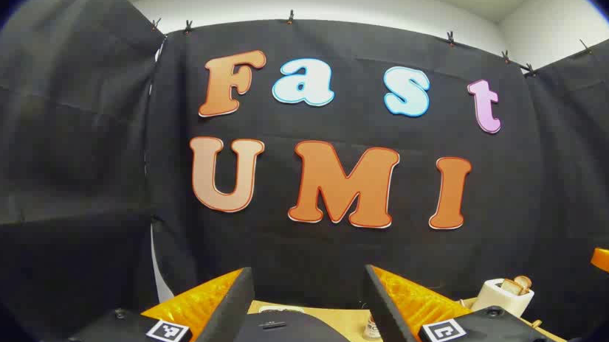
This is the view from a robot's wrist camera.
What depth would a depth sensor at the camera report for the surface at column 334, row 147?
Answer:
~79 cm
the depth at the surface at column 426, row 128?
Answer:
~78 cm
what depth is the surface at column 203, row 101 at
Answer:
~85 cm
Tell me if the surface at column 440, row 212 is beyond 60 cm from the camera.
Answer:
yes
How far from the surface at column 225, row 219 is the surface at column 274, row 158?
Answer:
~31 cm
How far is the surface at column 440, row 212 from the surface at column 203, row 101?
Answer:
~104 cm
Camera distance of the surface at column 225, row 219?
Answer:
~82 cm
